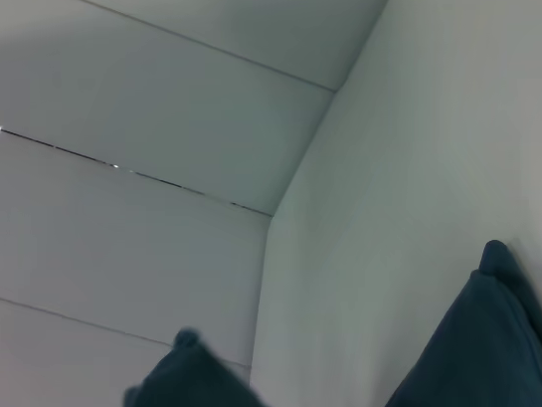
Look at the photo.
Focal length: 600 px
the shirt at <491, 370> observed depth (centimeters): 39.8
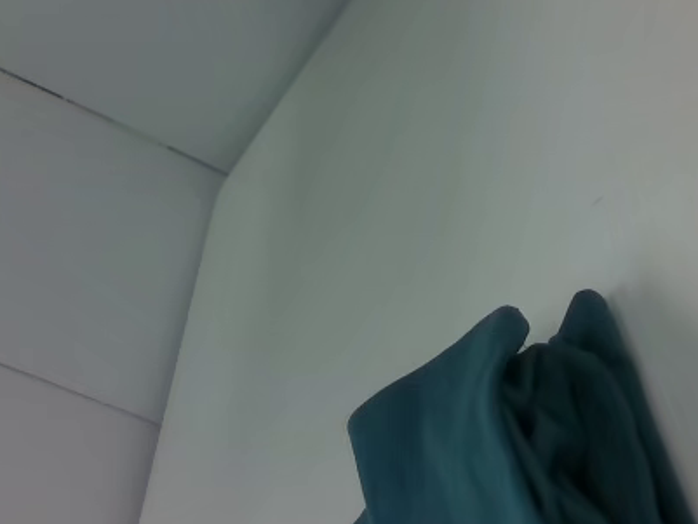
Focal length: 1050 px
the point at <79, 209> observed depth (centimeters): 123.4
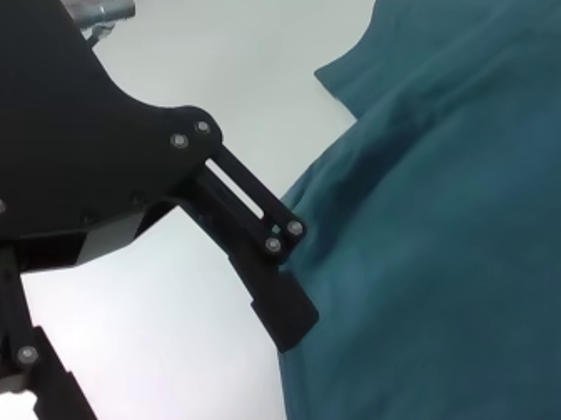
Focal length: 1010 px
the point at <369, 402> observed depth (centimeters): 38.3
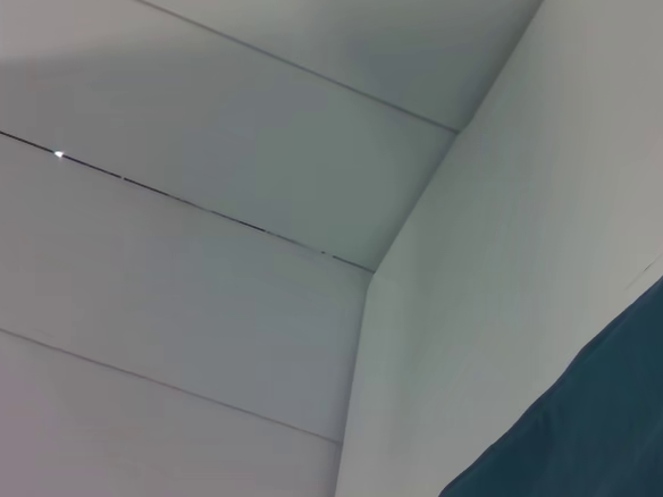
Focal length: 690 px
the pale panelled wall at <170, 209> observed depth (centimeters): 129.9
